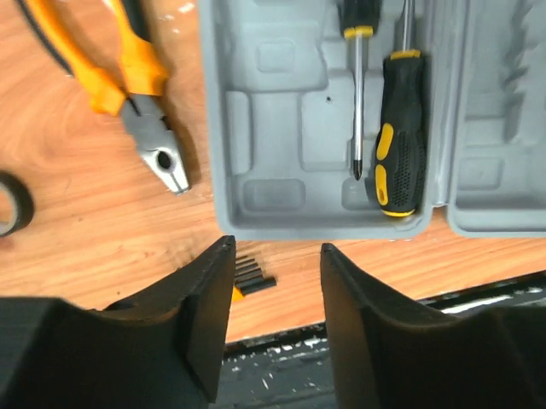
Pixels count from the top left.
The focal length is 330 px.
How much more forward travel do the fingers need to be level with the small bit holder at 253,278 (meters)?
roughly 0.021 m

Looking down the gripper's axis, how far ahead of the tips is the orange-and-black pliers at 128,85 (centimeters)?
roughly 8.0 cm

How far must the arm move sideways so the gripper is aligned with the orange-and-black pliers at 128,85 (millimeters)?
81 mm left

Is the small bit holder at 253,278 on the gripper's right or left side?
left

